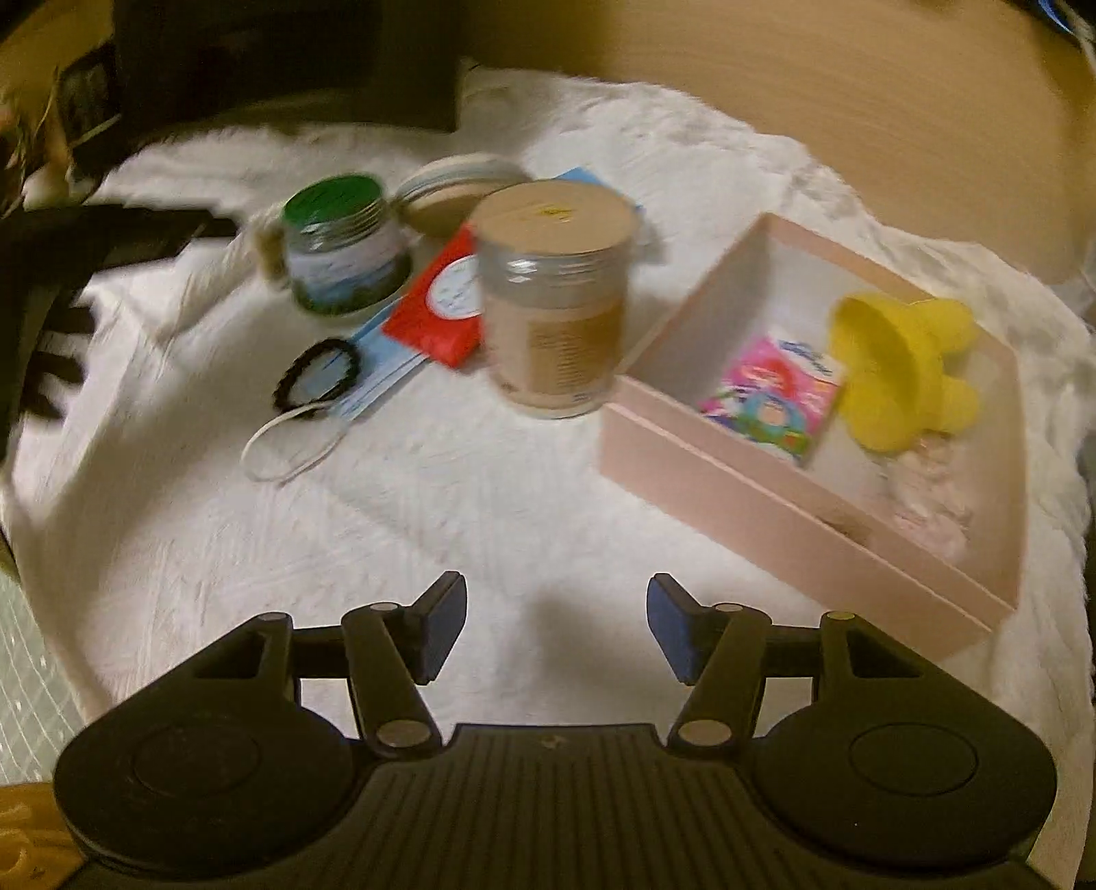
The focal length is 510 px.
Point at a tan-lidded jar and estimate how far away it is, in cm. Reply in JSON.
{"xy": [555, 294], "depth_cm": 21.4}
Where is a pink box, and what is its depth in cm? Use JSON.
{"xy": [787, 519], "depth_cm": 20.6}
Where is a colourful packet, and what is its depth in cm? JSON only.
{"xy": [774, 397], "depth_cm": 26.7}
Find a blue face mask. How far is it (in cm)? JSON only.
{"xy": [373, 373], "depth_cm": 30.5}
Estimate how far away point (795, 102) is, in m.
0.30
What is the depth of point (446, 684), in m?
0.21
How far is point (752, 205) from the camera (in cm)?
33.8
